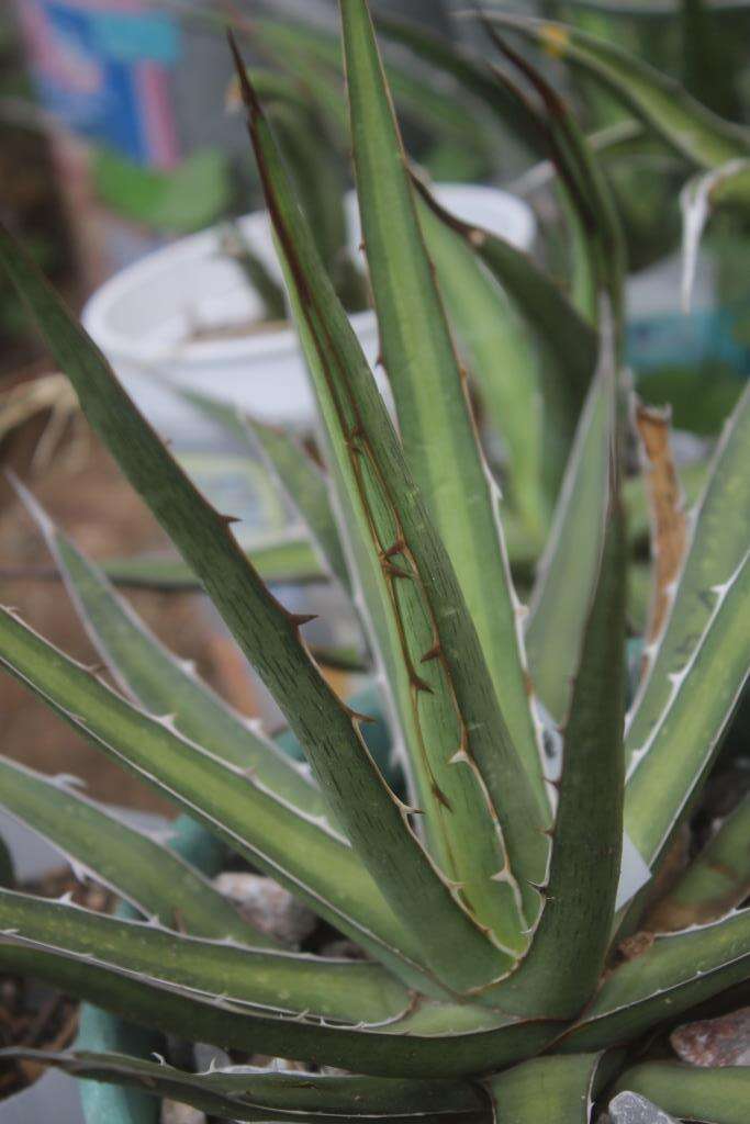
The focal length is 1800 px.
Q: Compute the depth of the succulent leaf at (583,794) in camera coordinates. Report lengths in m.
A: 0.447 m
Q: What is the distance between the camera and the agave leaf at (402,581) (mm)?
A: 475 mm
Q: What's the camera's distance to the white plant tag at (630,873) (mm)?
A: 515 mm
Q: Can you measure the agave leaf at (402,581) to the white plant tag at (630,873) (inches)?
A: 4.5 in
